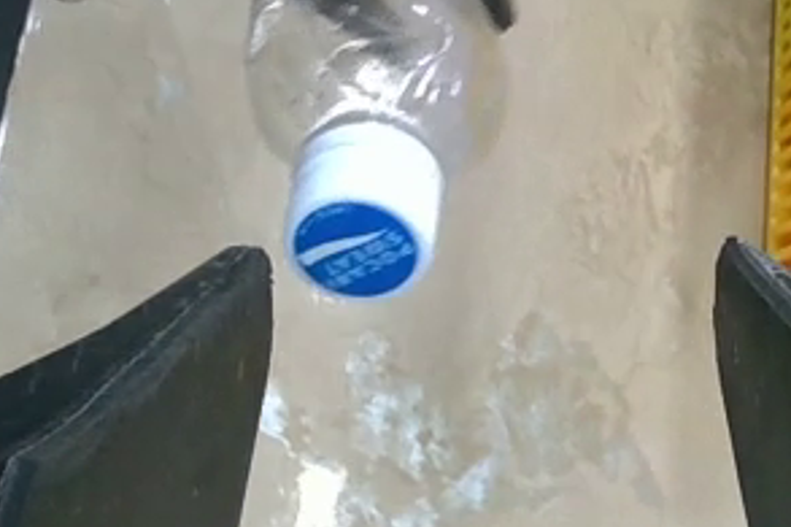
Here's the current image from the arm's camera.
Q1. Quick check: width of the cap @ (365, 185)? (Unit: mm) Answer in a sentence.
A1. To grasp the cap @ (365, 185), the gripper must open about 30 mm.

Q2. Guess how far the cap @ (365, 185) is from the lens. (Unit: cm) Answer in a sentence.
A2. The cap @ (365, 185) sits 20.8 cm from the camera.

